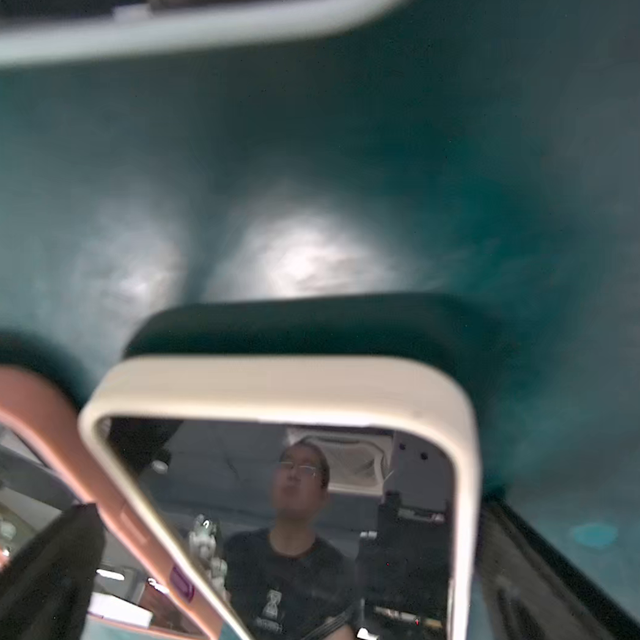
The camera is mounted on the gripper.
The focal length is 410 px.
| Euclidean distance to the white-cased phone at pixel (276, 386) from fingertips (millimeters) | 45 |
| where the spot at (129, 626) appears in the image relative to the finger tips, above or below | below |
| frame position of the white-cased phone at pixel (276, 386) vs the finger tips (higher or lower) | higher |
